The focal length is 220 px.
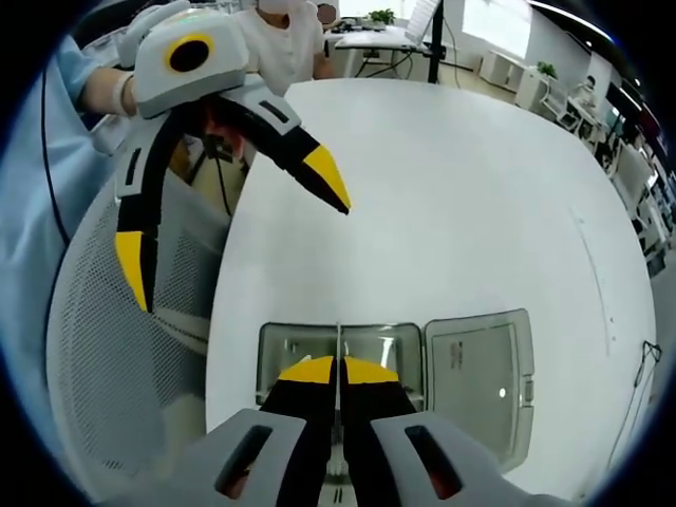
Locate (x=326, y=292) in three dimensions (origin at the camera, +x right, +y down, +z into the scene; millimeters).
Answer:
(-11, 31, 212)

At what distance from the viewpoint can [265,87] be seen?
0.125 m

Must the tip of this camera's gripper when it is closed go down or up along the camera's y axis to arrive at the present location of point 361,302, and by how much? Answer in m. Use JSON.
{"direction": "up", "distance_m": 0.022}

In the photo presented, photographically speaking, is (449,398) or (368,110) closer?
(449,398)

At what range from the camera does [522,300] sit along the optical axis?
0.187 metres

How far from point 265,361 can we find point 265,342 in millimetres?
14

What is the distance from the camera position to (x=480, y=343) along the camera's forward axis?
0.498 ft

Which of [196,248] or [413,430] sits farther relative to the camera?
[196,248]

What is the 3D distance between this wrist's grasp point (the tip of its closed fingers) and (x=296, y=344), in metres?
0.044

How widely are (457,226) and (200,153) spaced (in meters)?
1.960

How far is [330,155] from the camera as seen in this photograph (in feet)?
0.467

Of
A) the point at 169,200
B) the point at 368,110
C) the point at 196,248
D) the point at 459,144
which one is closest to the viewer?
the point at 169,200

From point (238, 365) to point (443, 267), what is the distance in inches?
8.93

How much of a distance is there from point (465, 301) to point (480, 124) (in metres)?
0.413

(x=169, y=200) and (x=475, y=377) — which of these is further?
(x=169, y=200)

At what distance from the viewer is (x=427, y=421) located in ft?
0.169

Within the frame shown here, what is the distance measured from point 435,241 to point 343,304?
0.120m

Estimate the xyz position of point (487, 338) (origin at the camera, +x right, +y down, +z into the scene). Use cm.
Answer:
(12.8, 6.8, 15.3)

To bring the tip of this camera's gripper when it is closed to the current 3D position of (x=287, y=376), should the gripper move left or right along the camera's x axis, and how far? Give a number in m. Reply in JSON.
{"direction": "left", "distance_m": 0.026}

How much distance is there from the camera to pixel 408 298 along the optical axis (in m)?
0.203

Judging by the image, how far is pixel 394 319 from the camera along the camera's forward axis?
0.195 meters

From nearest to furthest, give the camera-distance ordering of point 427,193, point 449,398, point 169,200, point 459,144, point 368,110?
point 449,398
point 169,200
point 427,193
point 459,144
point 368,110

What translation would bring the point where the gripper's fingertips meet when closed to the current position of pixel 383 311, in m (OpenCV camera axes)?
(0.038, -0.015, 0.074)

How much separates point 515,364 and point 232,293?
0.290m

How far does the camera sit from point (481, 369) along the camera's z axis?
143 millimetres

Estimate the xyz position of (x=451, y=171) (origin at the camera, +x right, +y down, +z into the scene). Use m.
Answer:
(0.163, -0.128, 0.277)

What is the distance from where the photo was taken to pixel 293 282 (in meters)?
0.218
